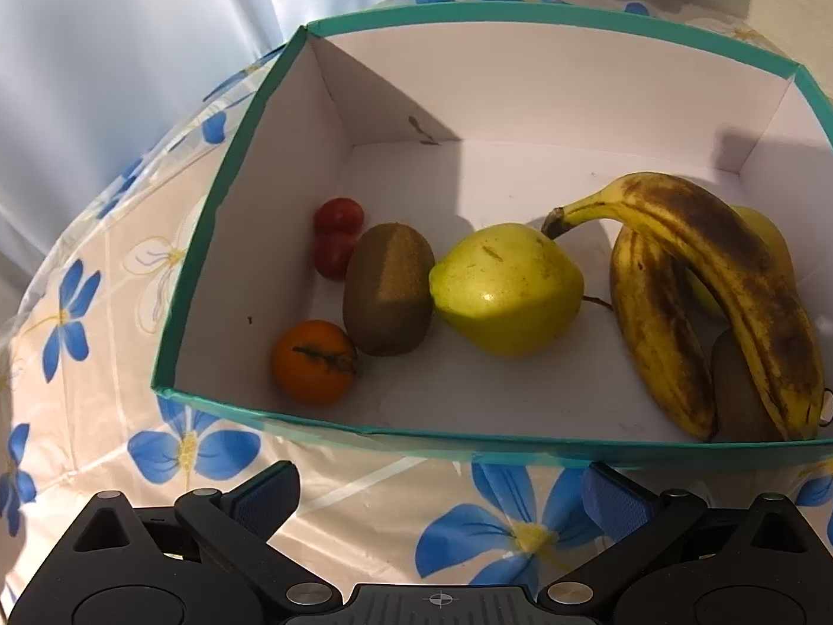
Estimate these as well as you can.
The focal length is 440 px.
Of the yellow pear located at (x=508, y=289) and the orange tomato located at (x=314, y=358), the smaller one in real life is the orange tomato.
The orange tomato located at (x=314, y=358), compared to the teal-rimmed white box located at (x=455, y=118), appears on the left side in the image.
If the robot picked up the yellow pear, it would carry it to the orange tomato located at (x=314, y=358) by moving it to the left in the frame.
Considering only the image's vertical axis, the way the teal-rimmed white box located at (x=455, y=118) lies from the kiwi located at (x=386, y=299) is up.
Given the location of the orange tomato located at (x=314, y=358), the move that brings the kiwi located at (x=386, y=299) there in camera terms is 0.032 m to the left, 0.027 m down and 0.005 m back.
